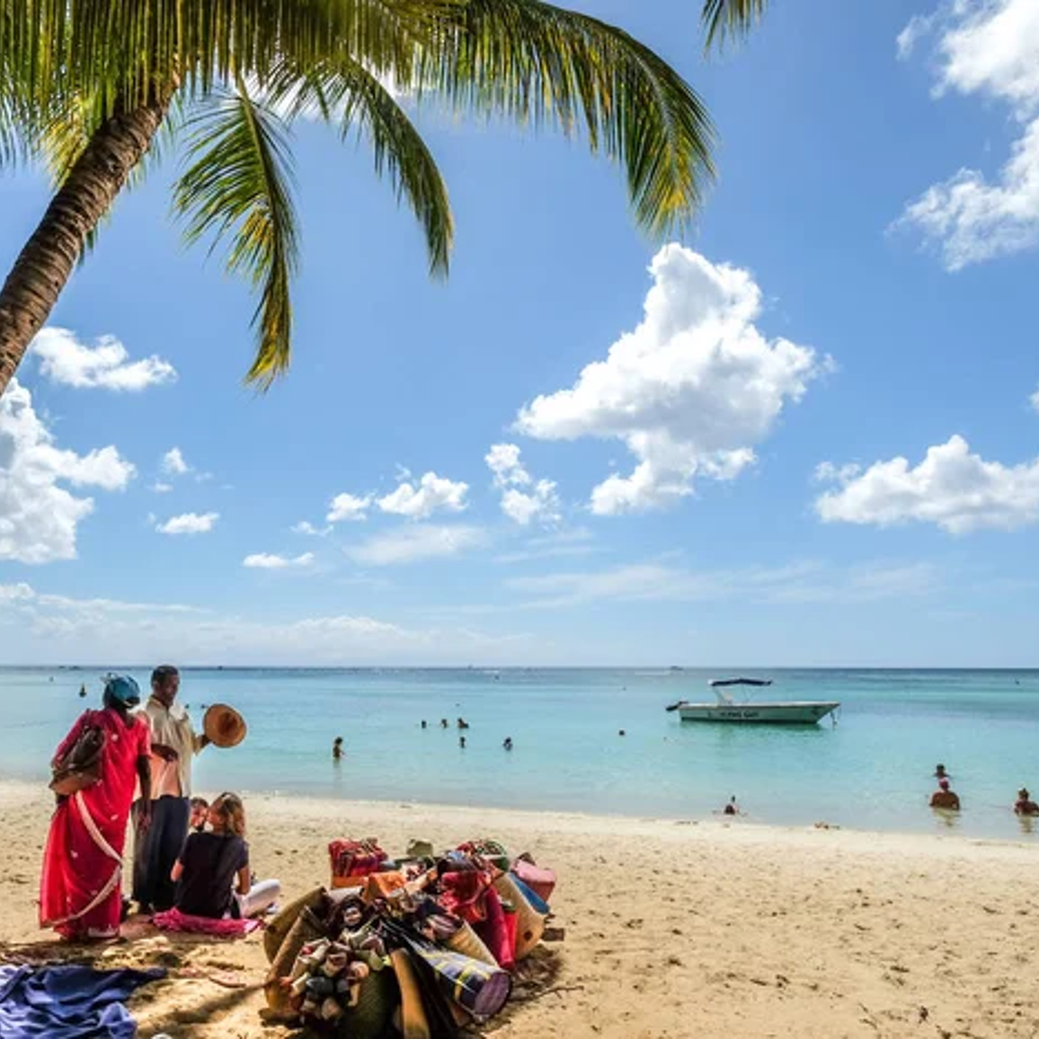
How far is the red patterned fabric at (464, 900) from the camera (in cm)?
448.4
